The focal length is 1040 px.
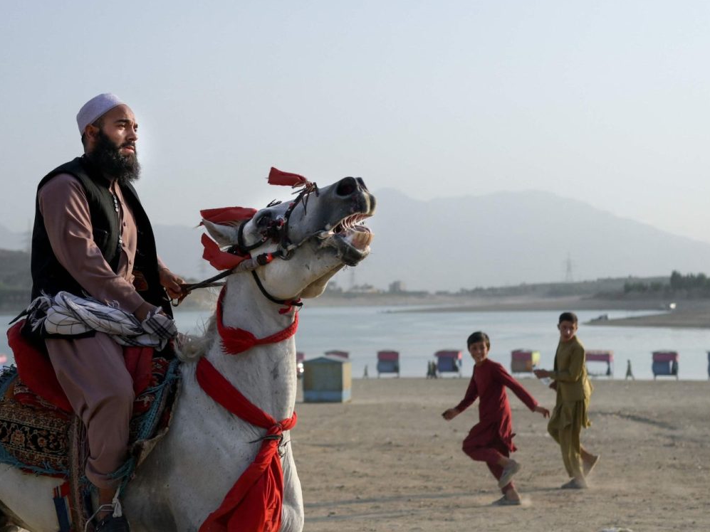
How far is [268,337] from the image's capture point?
4.55m

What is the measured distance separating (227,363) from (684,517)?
328 inches

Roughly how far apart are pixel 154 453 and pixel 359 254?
1.39 meters

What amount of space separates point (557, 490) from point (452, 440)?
6101 mm

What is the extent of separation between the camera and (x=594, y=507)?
40.4ft

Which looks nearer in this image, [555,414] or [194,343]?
[194,343]

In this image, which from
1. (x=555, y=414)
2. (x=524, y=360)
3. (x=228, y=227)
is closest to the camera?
(x=228, y=227)

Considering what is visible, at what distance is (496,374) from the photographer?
43.4 ft

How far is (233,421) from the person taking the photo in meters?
4.56

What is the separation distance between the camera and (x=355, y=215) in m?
4.21

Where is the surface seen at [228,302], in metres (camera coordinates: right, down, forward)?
(-0.57, 0.17, 4.64)

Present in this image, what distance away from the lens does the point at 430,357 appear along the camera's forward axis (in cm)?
5791

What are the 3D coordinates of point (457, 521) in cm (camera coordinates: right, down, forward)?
(110, 279, 1149)

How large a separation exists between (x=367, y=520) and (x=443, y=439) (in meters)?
8.57

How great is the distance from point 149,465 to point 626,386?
29.7 m

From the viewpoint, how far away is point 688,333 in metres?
80.3

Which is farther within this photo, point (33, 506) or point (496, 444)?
point (496, 444)

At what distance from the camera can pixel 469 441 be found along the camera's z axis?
12.8 metres

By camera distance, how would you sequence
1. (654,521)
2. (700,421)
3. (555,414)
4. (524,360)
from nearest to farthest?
(654,521), (555,414), (700,421), (524,360)

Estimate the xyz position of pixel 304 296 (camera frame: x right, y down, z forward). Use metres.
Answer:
(-0.22, 0.13, 4.50)

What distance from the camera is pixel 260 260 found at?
4.43 metres

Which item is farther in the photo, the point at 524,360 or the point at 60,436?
the point at 524,360

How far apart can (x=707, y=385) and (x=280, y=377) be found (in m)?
29.7
